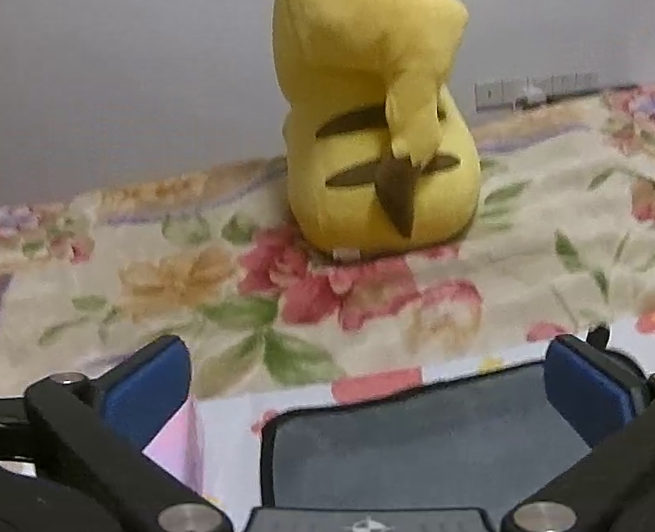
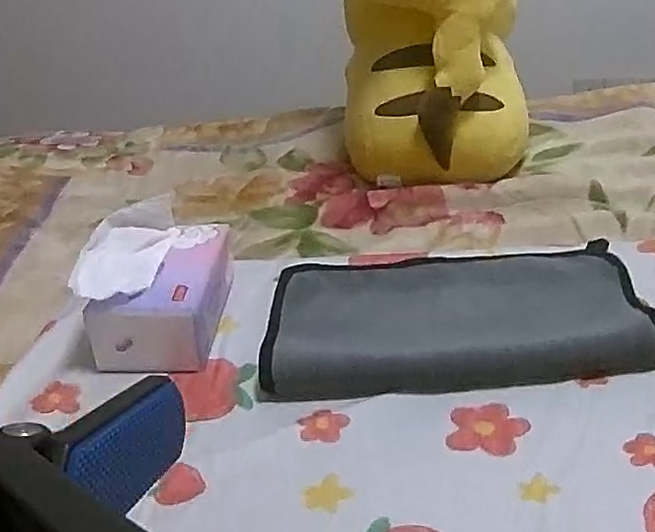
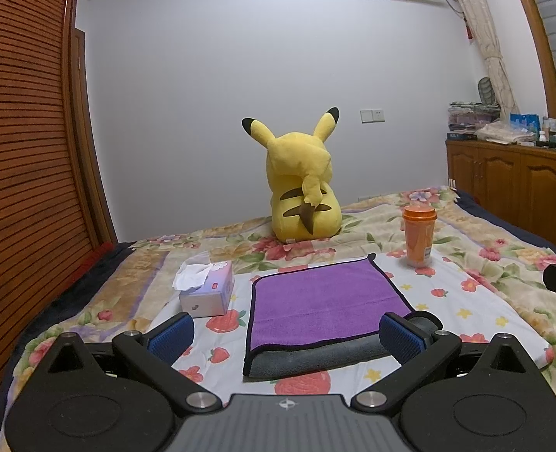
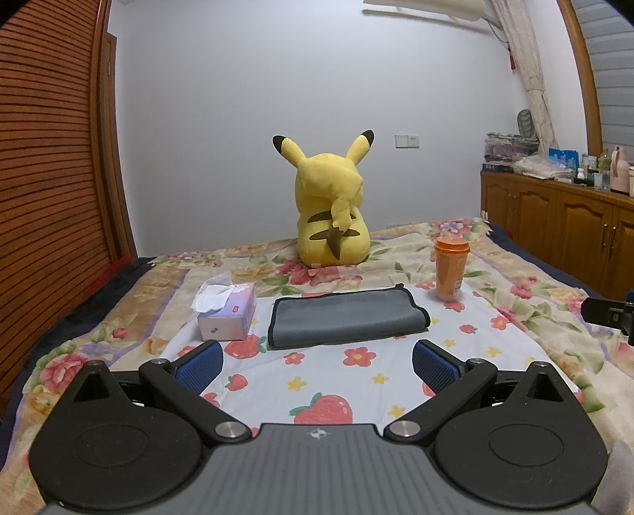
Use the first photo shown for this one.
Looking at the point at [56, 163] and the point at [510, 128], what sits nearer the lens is the point at [510, 128].
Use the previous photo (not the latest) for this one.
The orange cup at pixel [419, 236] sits 57.8 cm from the camera.
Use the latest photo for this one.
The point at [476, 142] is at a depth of 174.5 cm.
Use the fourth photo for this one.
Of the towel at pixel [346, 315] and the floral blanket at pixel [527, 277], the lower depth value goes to the towel.
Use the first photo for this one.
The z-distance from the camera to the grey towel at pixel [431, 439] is 42.2 cm.
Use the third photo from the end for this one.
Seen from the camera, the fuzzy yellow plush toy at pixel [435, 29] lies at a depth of 82.7 cm.
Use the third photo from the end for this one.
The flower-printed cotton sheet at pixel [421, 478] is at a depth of 43.6 cm.
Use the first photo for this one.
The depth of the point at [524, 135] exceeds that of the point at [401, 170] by 29.2 cm.
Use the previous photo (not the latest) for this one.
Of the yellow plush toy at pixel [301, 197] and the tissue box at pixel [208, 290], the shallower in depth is the tissue box.
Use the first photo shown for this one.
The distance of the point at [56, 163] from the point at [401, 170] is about 134.0 cm.
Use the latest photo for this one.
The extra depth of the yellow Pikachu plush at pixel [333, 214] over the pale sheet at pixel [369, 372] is 41.8 cm.
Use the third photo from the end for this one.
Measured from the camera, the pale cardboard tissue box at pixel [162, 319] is 53.8 cm away.
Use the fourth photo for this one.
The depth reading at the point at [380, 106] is 165.5 cm.
